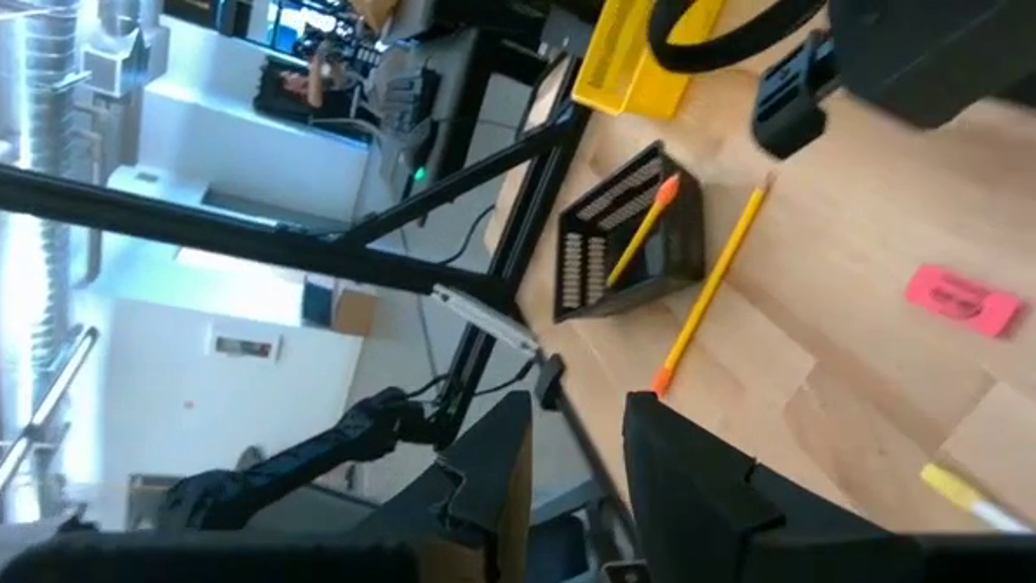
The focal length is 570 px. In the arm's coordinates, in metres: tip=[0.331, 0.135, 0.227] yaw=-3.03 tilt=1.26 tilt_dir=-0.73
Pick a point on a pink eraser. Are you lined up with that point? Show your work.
Pink eraser: at (949, 294)
Spot straight below the gripper: right of the picture
Offset right in the picture ≈ -0.038 m
Offset up in the picture ≈ 0.096 m
Picture right, in the arm's axes = (cos(yaw), sin(yaw)) = (cos(-3.03), sin(-3.03)) = (-0.994, -0.111)
Picture up, in the arm's axes = (-sin(yaw), cos(yaw)) = (0.111, -0.994)
Move = offset right · picture right + offset up · picture up = -0.038 · (-0.994, -0.111) + 0.096 · (0.111, -0.994) = (0.048, -0.091) m
New position = tip + move = (0.331, 0.135) + (0.048, -0.091) = (0.379, 0.044) m
Length of the move = √(0.048² + (-0.091)²) = 0.103 m
Lined up (within 0.02 m)? 0.103 ≥ 0.02, so no
